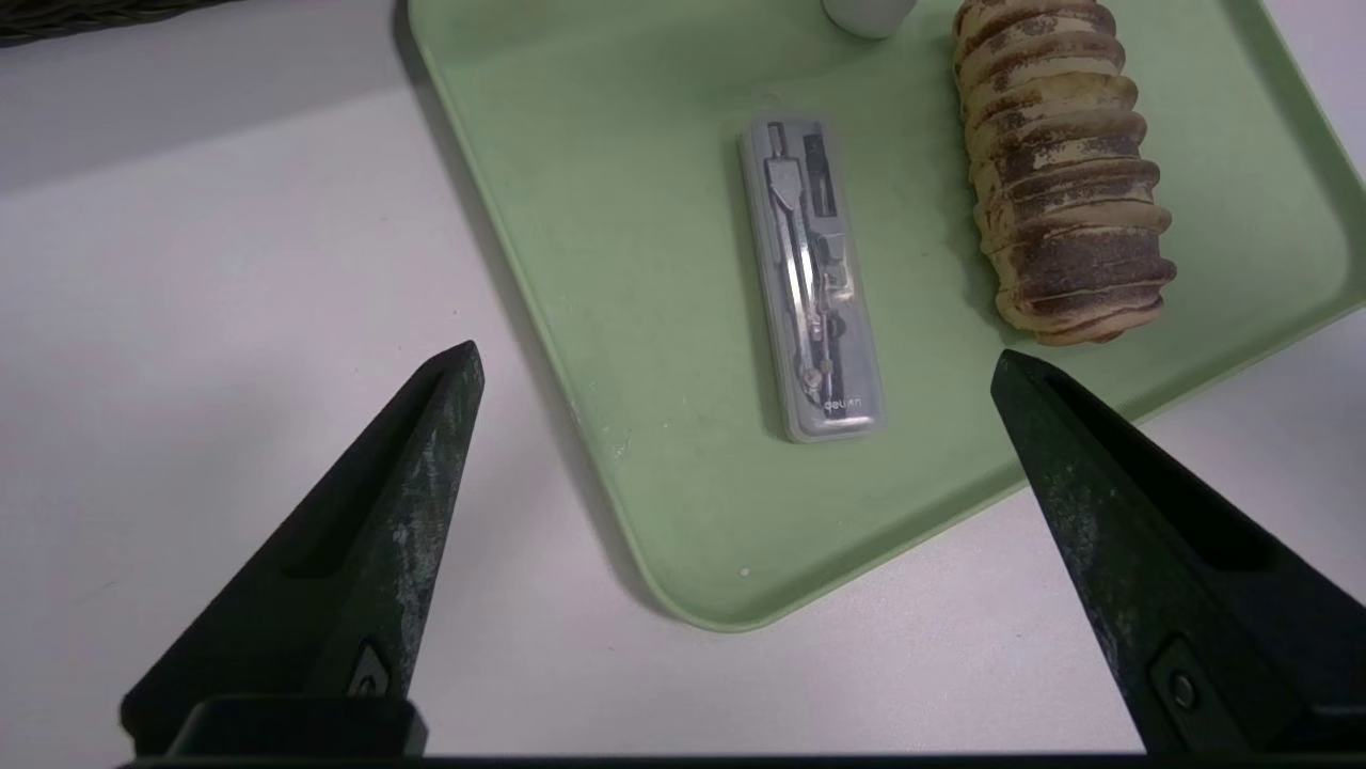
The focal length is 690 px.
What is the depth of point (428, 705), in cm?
21.1
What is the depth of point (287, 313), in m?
0.224
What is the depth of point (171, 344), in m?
0.215
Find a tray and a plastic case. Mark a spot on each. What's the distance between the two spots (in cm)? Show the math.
Tray: at (604, 92), depth ≈ 25.9 cm
Plastic case: at (798, 212), depth ≈ 25.2 cm
Offset in the image plane ≈ 8.6 cm
Depth offset = 25.9 - 25.2 = 0.7 cm
Total distance = √(offset in the image plane² + depth offset²) = √(8.6² + 0.7²) = 8.6 cm
